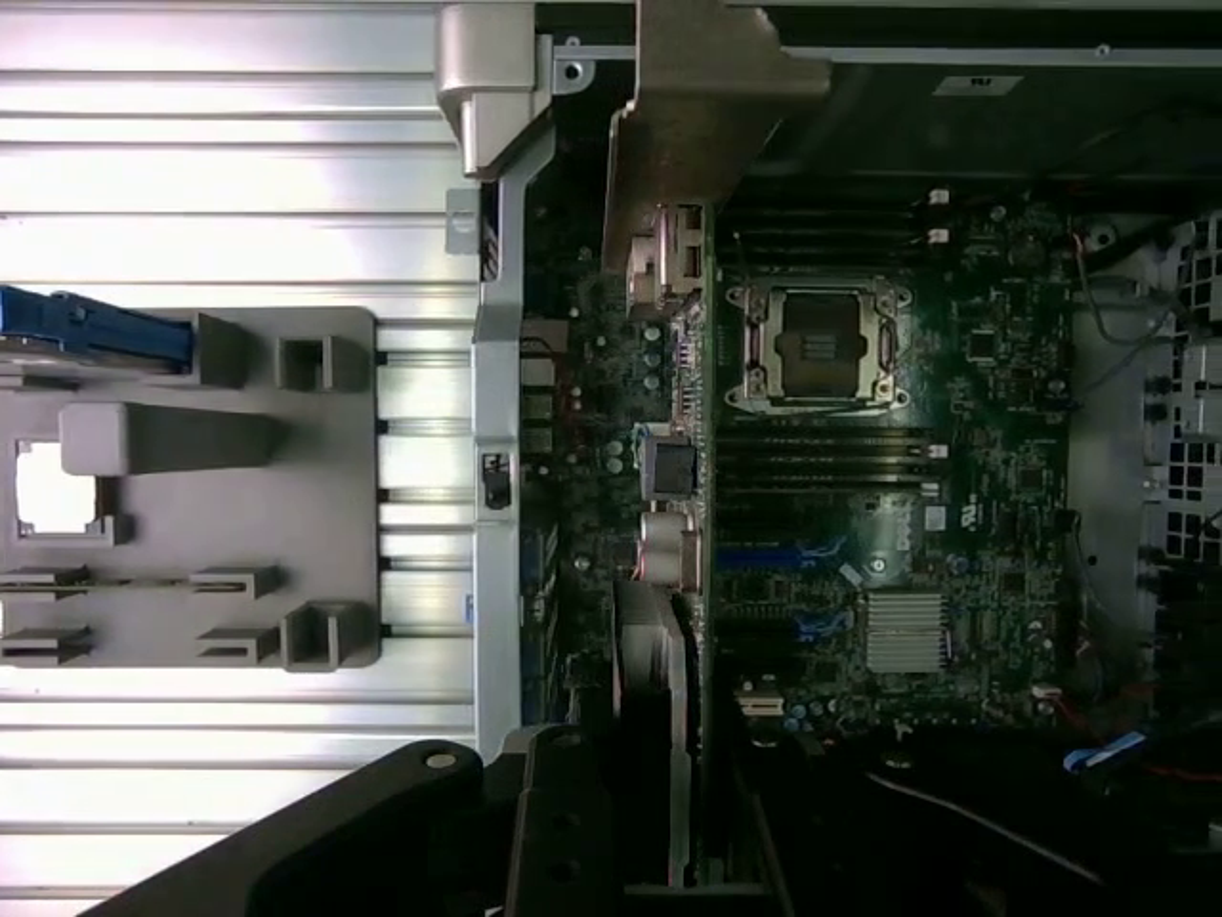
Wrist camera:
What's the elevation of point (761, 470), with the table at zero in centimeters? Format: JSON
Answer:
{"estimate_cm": 1.8}
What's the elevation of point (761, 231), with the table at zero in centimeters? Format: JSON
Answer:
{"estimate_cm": 1.8}
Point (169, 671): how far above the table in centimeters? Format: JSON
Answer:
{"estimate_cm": 0.0}
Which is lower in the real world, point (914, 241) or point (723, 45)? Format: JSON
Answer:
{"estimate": "point (914, 241)"}
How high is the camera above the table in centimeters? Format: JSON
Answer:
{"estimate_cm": 43.7}
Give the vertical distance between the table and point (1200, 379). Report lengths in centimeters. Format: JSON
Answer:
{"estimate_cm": 9.1}
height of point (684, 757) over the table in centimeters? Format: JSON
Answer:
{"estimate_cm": 31.9}
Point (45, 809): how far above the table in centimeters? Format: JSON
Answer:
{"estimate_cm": 0.0}
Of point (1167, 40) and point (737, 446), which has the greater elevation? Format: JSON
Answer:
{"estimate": "point (1167, 40)"}
